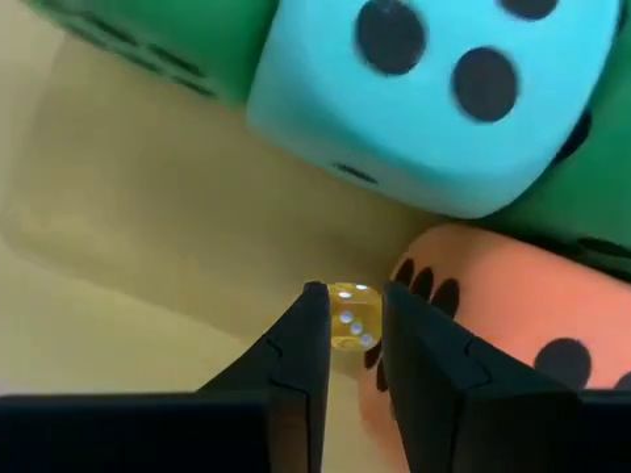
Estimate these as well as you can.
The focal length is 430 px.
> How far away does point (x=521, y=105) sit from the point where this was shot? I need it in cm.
10.2 centimeters
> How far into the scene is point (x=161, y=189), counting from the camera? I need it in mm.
174 millimeters
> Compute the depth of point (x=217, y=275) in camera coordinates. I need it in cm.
18.0 centimeters
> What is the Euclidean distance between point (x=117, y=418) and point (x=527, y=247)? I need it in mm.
117 millimeters
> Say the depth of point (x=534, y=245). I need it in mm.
134 millimeters
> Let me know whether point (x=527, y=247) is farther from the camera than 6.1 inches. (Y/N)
N
